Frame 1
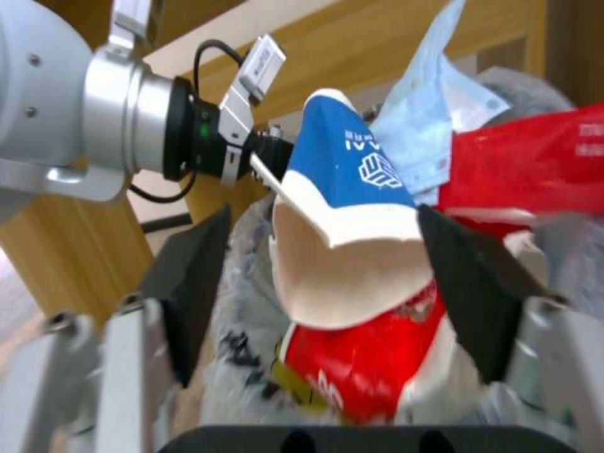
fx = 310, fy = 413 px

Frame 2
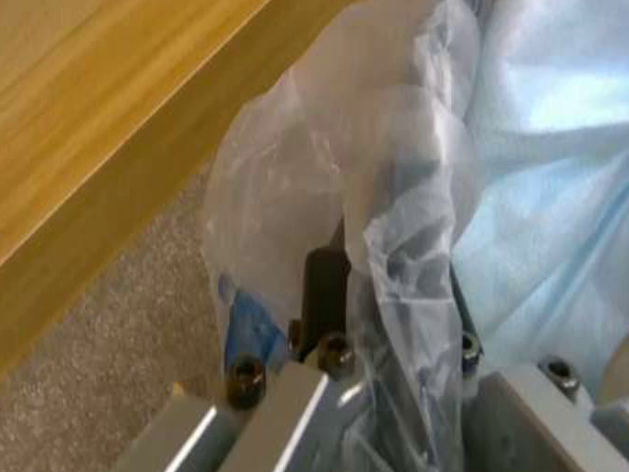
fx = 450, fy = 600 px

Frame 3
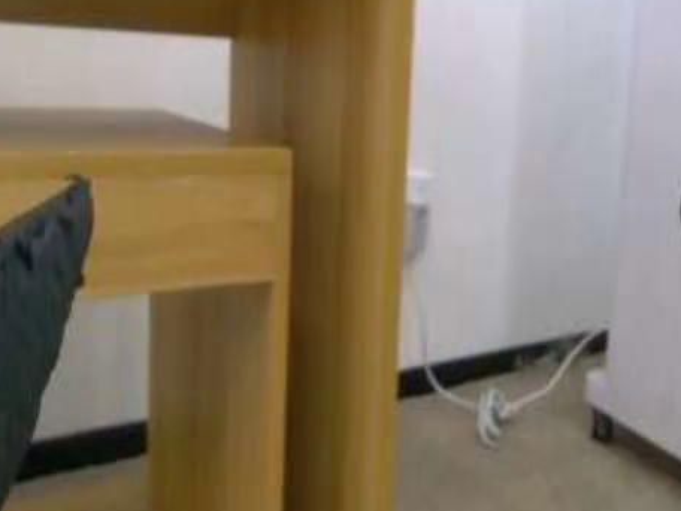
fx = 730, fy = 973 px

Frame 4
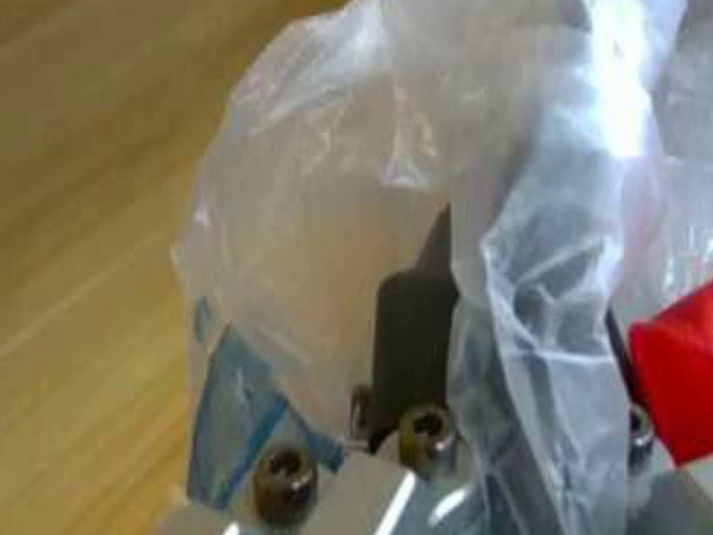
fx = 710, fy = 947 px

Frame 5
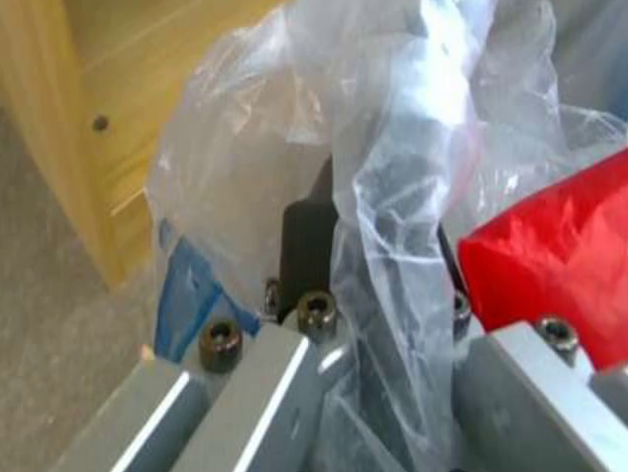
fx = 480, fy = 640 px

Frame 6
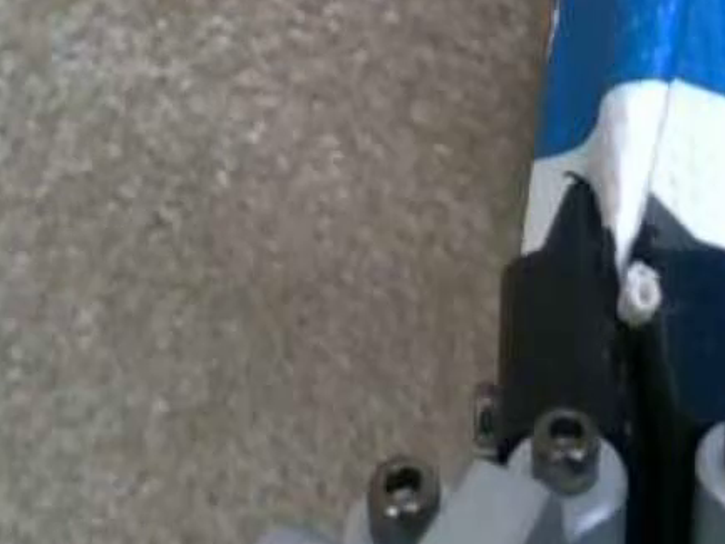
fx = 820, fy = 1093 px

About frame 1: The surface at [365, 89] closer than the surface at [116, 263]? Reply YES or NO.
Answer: YES
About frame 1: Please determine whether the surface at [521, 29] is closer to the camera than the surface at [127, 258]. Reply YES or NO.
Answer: YES
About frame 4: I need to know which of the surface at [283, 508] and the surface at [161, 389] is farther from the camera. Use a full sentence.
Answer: Between the surface at [283, 508] and the surface at [161, 389], the one lying at greater depth is the surface at [161, 389].
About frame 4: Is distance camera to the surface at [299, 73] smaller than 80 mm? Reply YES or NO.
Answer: NO
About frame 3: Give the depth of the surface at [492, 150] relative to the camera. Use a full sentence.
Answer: The depth of the surface at [492, 150] is 1621 mm.
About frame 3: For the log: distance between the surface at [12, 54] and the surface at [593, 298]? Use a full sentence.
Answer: As the crow flies, the surface at [12, 54] to the surface at [593, 298] is 1420 mm.
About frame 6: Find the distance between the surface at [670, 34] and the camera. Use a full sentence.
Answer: From where the picture was taken, the surface at [670, 34] is about 121 mm away.
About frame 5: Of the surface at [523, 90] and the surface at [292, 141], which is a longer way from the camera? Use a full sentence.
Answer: Of the surface at [523, 90] and the surface at [292, 141], the more distant from the viewpoint is the surface at [523, 90].
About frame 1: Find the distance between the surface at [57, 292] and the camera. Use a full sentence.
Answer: Along the camera's viewing axis, the surface at [57, 292] is 926 mm out.
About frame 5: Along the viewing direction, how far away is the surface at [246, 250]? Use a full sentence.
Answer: By my estimate, the surface at [246, 250] is 139 mm from the camera.
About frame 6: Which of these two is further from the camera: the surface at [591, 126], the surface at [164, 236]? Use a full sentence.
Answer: Of the two, the surface at [591, 126] and the surface at [164, 236], the farther is the surface at [164, 236].
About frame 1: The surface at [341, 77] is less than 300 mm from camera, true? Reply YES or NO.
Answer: NO
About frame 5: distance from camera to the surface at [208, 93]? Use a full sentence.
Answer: The range from the camera to the surface at [208, 93] is 148 mm.
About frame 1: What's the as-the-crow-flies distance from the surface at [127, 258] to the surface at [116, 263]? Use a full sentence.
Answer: Taking depth into account, the surface at [127, 258] and the surface at [116, 263] are 44 mm apart.
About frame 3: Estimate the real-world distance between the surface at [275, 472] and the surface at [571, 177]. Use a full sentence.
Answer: The distance from the surface at [275, 472] to the surface at [571, 177] is 1228 mm.
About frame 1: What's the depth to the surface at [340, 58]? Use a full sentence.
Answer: Looking through the camera, the surface at [340, 58] is about 421 mm away.
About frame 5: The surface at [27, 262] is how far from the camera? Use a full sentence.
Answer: The camera sees the surface at [27, 262] at a depth of 505 mm.
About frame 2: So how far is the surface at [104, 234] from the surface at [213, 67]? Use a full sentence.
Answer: Taking depth into account, the surface at [104, 234] and the surface at [213, 67] are 112 mm apart.
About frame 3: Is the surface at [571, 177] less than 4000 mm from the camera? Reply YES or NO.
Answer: YES
